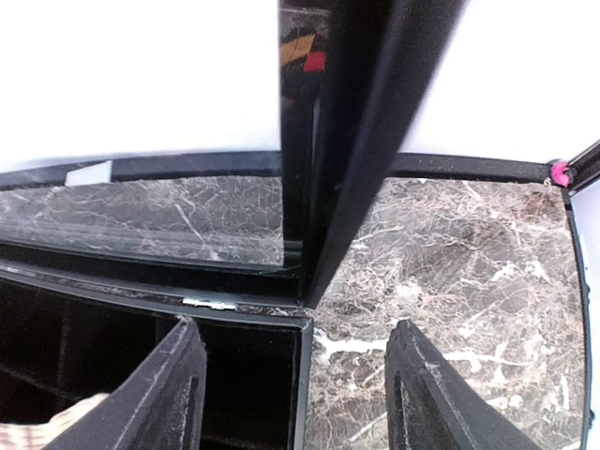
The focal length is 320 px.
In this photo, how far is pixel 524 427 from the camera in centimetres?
20.4

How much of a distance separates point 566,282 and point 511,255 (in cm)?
8.4

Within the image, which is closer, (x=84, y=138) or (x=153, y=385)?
(x=153, y=385)

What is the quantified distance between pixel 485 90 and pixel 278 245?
21.2 centimetres

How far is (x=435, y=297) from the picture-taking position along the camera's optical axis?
0.246m

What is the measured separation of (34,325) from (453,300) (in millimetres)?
348

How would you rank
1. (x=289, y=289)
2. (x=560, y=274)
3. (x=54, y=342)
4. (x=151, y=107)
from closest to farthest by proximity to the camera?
(x=289, y=289) < (x=54, y=342) < (x=151, y=107) < (x=560, y=274)

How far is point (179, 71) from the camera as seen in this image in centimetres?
19.5

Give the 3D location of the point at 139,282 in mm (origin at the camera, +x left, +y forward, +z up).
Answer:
(87, 169, -33)

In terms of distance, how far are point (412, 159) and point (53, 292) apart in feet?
1.037

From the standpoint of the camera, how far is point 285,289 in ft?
0.535

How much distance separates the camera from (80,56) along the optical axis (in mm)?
165

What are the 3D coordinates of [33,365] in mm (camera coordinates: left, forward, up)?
(200, 178, -108)

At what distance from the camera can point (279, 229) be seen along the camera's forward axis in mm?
265

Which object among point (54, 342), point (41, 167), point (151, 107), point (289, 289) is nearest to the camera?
point (289, 289)

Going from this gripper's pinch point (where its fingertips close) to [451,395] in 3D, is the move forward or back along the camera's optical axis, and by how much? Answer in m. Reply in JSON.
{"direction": "back", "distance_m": 0.033}

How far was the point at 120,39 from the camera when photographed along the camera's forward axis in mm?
160

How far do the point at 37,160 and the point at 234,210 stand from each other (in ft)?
0.783

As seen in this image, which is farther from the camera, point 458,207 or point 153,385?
point 458,207

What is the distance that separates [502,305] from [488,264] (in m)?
0.040

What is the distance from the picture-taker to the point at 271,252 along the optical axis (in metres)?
0.258

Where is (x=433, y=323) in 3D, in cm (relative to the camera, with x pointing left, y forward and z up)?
(-11.8, 23.9, -8.1)

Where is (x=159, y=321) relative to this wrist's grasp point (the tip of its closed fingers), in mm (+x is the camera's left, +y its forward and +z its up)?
(83, 104, -30)

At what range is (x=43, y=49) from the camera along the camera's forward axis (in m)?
0.150

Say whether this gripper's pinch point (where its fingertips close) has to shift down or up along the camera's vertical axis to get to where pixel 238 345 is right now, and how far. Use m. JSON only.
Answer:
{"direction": "down", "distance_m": 0.057}

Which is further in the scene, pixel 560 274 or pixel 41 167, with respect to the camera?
pixel 41 167

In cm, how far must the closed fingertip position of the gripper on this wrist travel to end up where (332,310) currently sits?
17.1
